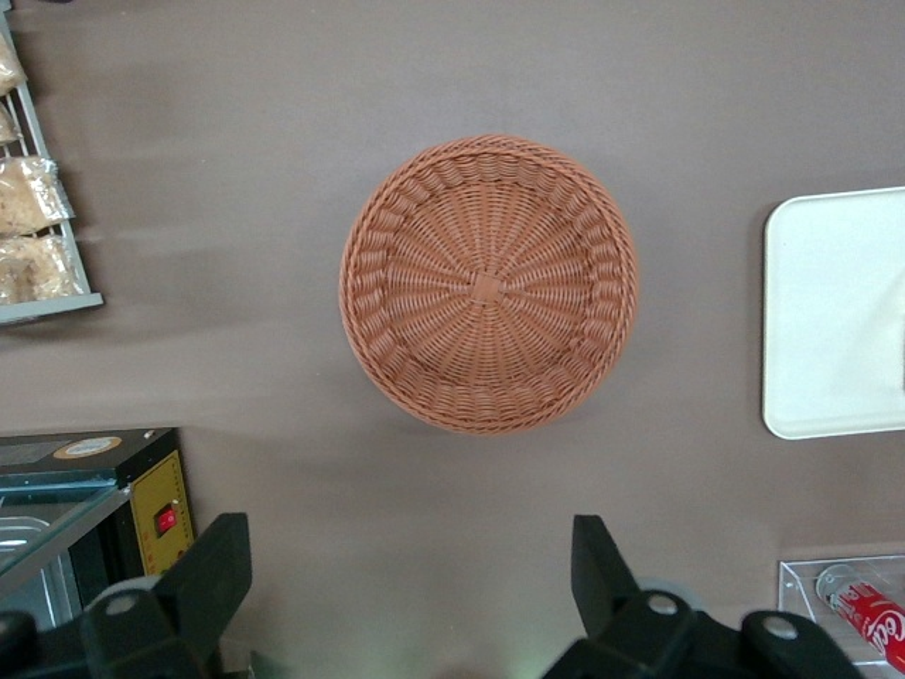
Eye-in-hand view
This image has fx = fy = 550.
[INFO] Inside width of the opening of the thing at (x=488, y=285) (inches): 10.8 inches
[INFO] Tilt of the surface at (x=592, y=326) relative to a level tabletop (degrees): 52°
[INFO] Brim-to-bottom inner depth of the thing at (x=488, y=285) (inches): 1.9 inches
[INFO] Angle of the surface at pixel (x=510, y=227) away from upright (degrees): 89°
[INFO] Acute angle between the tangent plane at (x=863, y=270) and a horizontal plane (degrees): 0°
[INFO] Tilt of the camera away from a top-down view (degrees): 11°
